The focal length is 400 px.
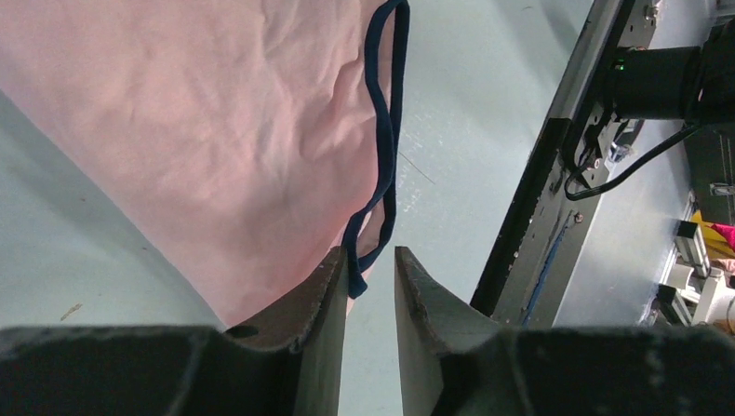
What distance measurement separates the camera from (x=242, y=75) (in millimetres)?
164

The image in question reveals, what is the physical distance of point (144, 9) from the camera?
138 mm

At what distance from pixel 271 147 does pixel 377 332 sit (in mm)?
135

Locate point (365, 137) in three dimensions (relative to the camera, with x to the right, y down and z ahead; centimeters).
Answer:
(-0.1, -3.4, 19.4)

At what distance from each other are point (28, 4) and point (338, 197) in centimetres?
12.8

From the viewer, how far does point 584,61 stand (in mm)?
351

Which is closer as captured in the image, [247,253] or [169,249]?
[169,249]

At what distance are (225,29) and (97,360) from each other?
0.498 ft

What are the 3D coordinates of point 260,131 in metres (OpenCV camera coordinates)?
(-0.046, -0.033, 0.172)

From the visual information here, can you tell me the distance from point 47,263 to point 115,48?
7.6 centimetres

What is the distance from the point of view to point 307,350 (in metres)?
0.064

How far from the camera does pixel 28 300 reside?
13.4 cm

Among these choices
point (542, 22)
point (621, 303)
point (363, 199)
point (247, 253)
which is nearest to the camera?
point (247, 253)

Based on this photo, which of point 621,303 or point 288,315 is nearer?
point 288,315

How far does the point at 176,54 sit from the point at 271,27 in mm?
41

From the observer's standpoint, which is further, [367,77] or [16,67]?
[367,77]

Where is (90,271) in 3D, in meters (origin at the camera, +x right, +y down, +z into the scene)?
(-0.099, 0.023, 0.144)

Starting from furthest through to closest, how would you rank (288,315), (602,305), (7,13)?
(602,305)
(7,13)
(288,315)

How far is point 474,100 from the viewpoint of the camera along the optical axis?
0.263 meters

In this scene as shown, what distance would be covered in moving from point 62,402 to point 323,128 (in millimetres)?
165

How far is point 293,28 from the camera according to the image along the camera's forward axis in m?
0.173

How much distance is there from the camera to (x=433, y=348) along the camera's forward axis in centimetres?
5.6

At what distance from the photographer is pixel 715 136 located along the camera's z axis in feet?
1.825
